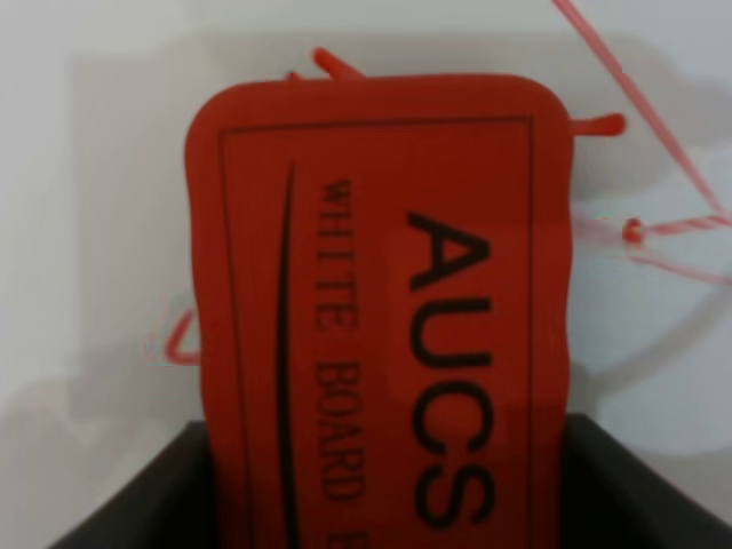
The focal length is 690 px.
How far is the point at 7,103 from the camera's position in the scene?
12.4 cm

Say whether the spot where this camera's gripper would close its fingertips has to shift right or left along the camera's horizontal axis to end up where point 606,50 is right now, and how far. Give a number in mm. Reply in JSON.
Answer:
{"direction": "right", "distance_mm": 42}

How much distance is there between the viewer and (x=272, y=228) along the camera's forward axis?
0.092 meters

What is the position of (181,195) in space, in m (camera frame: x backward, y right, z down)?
(-0.130, -0.035, -0.015)

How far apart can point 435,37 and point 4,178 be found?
0.269ft

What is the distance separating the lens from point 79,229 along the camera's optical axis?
5.12 inches

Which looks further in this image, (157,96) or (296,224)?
(157,96)

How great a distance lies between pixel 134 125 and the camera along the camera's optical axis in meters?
0.127

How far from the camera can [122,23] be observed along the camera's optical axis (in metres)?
0.123

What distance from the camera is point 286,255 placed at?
9.2 cm

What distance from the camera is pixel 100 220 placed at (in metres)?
0.130

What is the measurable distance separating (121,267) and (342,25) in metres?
0.061

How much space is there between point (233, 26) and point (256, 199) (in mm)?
49

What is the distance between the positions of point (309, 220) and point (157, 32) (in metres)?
0.056

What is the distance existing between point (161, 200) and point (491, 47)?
0.067 metres

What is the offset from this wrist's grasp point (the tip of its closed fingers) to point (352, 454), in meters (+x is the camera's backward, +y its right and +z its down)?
(0.023, -0.005, -0.005)

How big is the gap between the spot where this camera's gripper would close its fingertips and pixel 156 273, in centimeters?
5.4

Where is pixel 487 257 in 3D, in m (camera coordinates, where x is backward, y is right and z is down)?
(-0.094, 0.016, -0.002)

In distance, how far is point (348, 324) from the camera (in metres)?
0.094

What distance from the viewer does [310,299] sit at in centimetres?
9.3

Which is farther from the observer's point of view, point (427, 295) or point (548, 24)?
point (548, 24)

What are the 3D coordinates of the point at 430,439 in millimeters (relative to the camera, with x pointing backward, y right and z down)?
(-97, 9, 23)

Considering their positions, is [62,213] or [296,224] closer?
[296,224]
